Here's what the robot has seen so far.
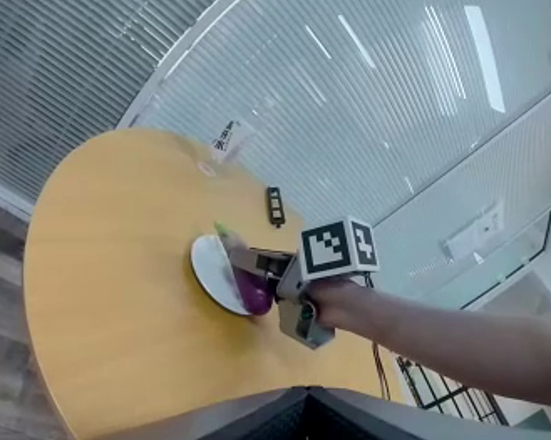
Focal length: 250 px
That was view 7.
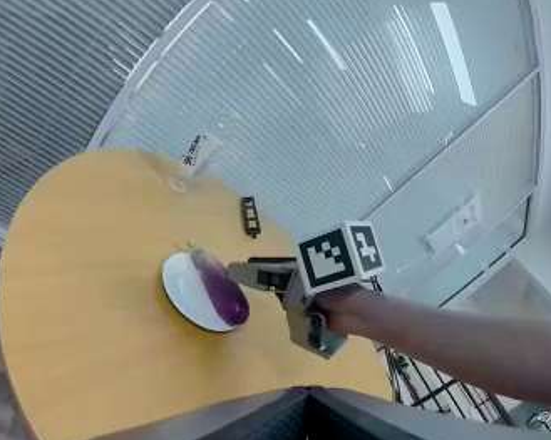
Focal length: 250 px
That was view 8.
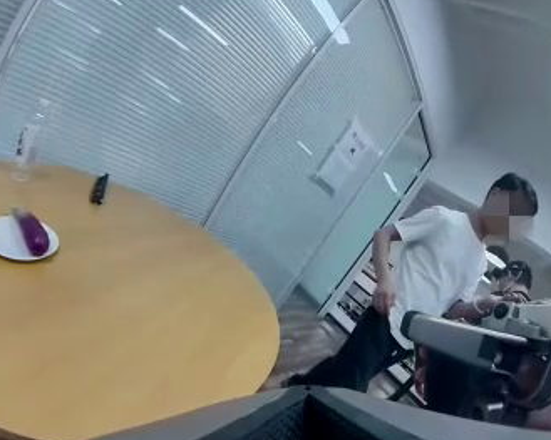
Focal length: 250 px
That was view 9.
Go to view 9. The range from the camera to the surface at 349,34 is 1.246 meters.
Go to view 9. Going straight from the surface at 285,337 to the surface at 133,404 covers 1.961 meters.
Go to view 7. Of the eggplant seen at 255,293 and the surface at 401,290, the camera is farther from the surface at 401,290.
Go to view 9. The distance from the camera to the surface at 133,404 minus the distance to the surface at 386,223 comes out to -2.412 meters.
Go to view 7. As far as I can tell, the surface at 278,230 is 0.734 meters from the camera.
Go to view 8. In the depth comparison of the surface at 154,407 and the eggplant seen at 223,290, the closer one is the surface at 154,407.
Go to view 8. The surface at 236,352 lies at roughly 0.345 meters from the camera.
